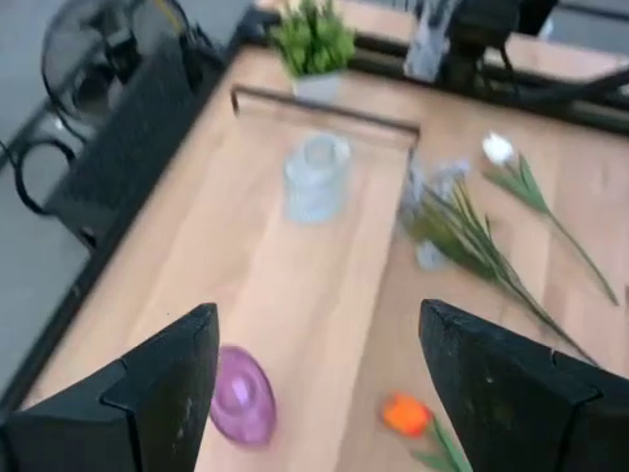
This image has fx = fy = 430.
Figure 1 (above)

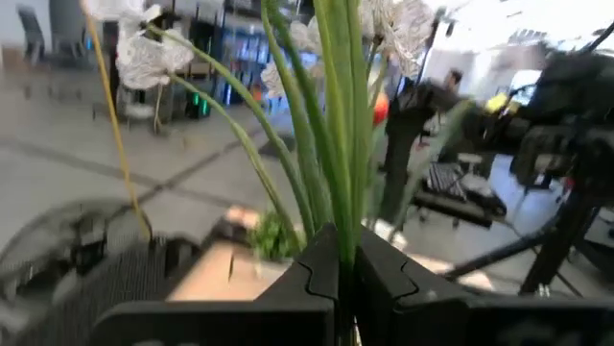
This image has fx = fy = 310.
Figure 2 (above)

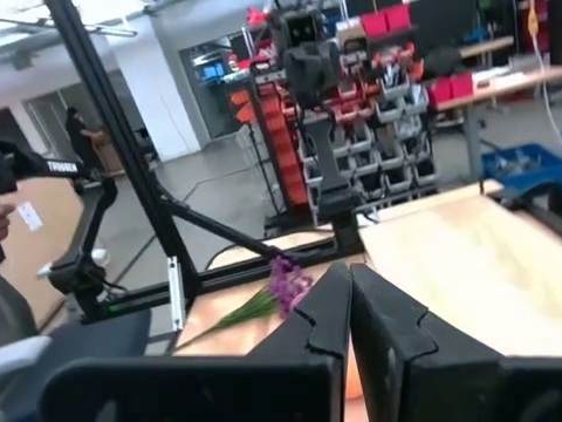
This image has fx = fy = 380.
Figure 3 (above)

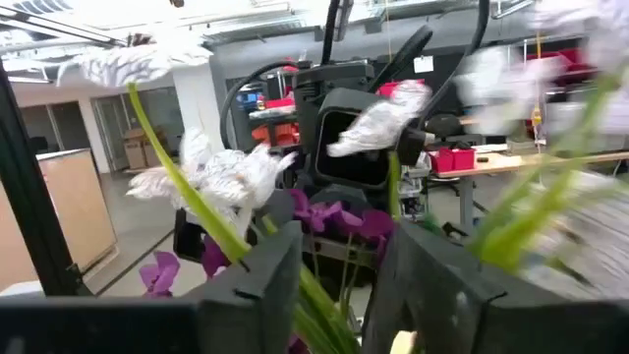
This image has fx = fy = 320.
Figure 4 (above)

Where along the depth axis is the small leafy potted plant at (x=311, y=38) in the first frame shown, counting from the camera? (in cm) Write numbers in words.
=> fifty-seven centimetres
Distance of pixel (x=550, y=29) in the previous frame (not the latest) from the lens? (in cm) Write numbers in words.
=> two hundred six centimetres
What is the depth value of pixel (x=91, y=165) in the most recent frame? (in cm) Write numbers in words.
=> two hundred ninety-eight centimetres
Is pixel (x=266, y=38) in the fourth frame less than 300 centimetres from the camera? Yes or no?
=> no
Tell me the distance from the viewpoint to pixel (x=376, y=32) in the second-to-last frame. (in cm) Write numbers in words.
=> two hundred ten centimetres
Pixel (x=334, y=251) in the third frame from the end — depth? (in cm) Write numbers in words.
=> eight centimetres
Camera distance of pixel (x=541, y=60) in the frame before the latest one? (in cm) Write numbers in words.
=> two hundred twenty-one centimetres
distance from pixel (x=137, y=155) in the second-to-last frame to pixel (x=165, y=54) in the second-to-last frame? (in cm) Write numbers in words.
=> four hundred ninety-one centimetres
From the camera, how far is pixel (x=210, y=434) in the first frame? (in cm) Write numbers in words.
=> thirty-three centimetres
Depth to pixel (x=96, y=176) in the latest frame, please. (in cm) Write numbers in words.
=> three hundred three centimetres
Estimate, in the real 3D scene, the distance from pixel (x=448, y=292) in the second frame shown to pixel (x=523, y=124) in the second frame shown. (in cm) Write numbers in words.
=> forty-one centimetres
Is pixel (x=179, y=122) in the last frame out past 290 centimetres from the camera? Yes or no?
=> yes
